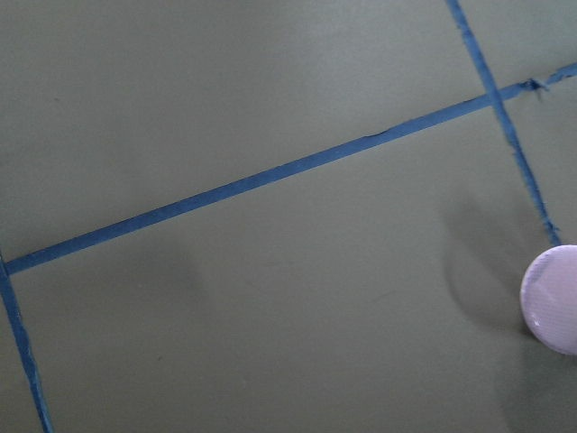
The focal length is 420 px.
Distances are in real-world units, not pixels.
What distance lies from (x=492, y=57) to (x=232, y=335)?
30.0 cm

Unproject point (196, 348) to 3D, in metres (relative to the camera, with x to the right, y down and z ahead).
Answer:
(-0.067, 0.095, 0.307)

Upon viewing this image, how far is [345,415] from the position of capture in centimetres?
30.6

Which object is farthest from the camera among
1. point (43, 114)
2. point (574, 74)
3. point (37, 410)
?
point (574, 74)

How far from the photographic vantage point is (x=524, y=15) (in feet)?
1.124

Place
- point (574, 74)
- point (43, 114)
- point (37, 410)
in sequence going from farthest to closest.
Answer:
point (574, 74) > point (43, 114) > point (37, 410)

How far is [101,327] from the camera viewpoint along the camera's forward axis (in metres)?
0.305

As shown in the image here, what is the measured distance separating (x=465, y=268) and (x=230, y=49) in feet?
0.817

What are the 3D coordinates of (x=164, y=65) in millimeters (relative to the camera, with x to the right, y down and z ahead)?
(-97, -119, 326)

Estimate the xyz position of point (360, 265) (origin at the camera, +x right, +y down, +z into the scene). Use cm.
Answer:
(5.4, 3.5, 31.7)

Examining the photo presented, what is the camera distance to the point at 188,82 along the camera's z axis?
326 mm

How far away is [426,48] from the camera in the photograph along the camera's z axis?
33.6cm

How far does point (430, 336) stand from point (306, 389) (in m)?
0.100

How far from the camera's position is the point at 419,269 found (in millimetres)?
319

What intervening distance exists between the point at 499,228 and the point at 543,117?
0.321 ft

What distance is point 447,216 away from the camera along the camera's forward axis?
1.061ft

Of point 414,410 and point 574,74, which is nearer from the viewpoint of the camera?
point 414,410

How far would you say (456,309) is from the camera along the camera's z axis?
0.317m

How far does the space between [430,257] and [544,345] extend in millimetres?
108

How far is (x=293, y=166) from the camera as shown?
1.059ft

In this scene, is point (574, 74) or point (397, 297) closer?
point (397, 297)

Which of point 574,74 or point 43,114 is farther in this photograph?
point 574,74

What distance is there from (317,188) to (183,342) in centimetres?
15.1
